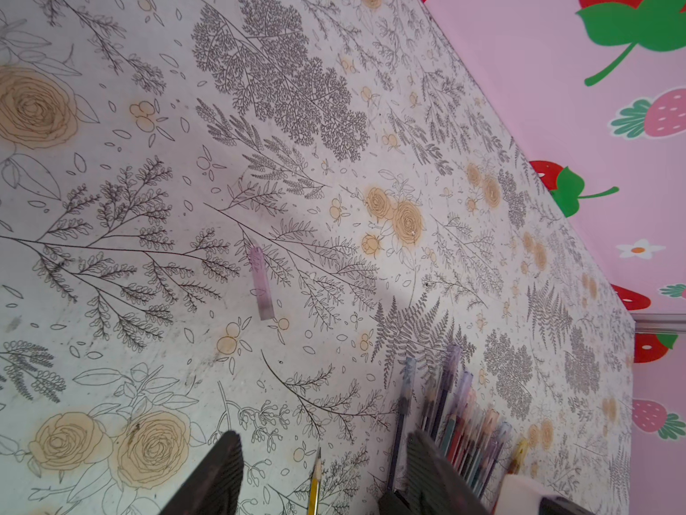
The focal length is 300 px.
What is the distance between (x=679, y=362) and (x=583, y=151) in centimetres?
54.7

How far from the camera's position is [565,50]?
391 mm

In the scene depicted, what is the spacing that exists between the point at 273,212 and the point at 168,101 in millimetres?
92

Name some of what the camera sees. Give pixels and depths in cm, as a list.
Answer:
- loose translucent purple cap [261,283]: 20.9 cm
- floral worktop [95,272]: 15.7 cm
- yellow pencil [313,497]: 20.9 cm
- pink strawberry wall [675,202]: 49.7 cm
- pencils [467,429]: 31.3 cm

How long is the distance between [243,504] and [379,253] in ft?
0.668

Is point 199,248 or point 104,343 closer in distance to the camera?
point 104,343

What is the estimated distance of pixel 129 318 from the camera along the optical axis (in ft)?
0.533

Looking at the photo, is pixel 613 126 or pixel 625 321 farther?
pixel 625 321

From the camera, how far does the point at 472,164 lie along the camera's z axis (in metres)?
0.392

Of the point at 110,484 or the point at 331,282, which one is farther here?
the point at 331,282

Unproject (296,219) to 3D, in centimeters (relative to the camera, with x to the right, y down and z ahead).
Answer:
(-3.7, -2.7, 23.3)

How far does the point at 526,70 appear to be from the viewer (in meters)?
0.418

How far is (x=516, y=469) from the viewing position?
365 millimetres

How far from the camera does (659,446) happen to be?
628mm

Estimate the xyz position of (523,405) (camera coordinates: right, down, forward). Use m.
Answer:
(0.234, 0.181, 0.395)

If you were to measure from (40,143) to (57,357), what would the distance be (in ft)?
0.342

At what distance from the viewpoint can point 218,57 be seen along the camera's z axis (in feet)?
0.701

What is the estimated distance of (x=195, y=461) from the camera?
17.1 centimetres
